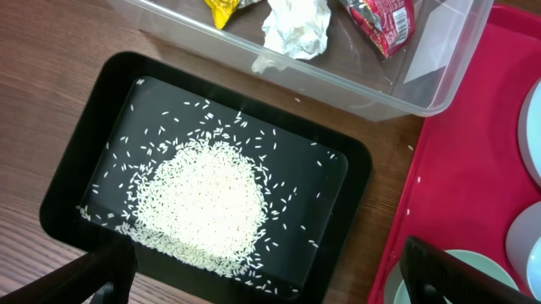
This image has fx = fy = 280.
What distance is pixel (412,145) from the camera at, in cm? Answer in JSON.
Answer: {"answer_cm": 29.7}
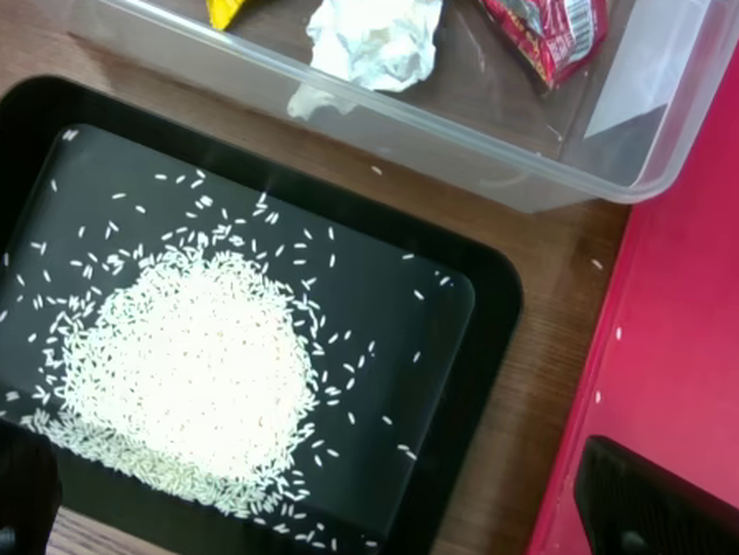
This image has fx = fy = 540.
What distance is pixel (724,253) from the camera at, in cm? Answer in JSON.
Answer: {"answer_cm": 31.5}
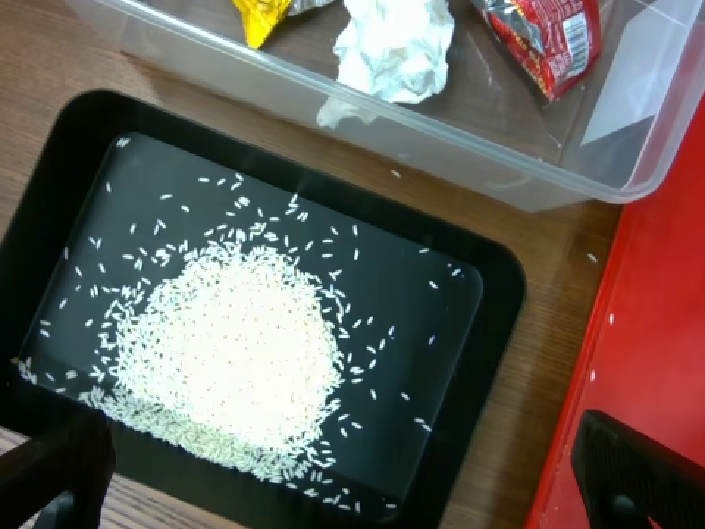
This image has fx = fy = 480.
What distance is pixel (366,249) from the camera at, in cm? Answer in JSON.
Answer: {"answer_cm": 28.9}
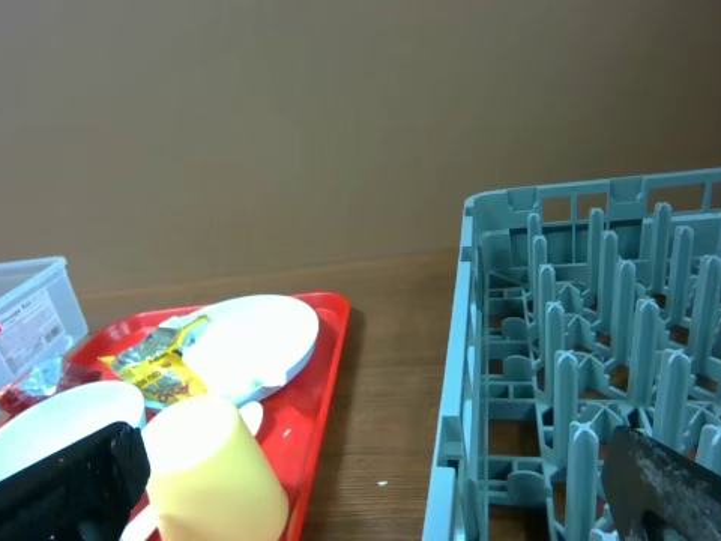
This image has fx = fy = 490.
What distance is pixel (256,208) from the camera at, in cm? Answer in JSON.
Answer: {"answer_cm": 62.6}
